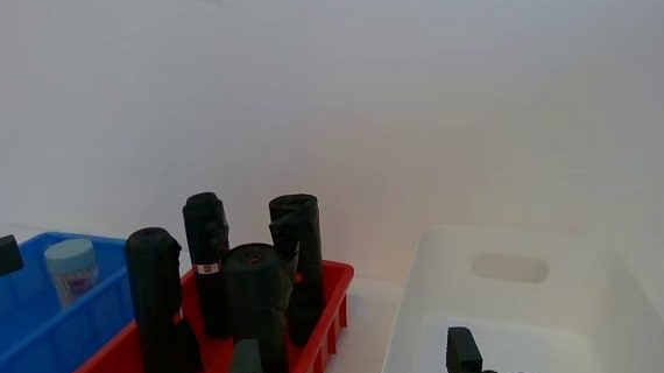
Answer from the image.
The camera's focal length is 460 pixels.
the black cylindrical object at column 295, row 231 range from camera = 43.1 centimetres
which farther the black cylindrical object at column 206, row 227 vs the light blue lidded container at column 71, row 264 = the light blue lidded container
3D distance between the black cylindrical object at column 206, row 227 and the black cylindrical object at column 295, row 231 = 9.1 centimetres
